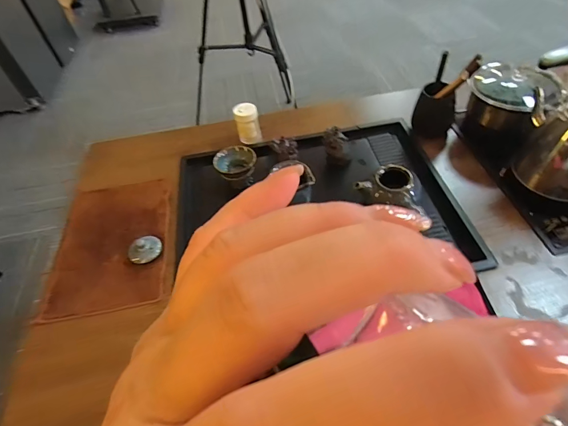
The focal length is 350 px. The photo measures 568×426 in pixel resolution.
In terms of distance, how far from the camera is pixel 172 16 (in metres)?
2.476

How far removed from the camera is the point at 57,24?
7.396 feet

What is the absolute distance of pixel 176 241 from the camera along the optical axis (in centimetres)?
60.2

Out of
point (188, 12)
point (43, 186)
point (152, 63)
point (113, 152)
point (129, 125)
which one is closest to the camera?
point (113, 152)

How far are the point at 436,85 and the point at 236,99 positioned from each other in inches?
53.46

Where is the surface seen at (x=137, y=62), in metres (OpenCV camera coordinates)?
(-0.891, -0.923, 2.192)

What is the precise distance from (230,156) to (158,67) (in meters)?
1.791

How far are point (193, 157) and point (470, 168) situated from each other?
0.551m

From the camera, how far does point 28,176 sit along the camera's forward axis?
65.26 inches

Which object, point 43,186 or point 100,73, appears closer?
point 43,186

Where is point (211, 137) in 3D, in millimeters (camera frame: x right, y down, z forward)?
(-161, -168, 791)

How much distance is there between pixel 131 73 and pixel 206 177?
181.7 cm

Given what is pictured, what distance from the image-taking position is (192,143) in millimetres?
781

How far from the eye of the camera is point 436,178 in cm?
62.0

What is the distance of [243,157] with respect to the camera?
0.651 metres

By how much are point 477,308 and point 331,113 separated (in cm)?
51.9

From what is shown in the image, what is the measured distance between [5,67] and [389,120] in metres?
1.974

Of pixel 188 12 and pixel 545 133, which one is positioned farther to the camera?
pixel 188 12

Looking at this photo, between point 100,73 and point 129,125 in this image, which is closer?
point 129,125

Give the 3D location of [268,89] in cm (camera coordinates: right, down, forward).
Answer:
(-7.5, -62.9, 178.6)

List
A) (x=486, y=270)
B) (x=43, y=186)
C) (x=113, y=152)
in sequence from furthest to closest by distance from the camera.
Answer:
(x=43, y=186)
(x=113, y=152)
(x=486, y=270)

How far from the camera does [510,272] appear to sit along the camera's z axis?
0.491 m

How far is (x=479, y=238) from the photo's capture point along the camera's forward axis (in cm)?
52.7
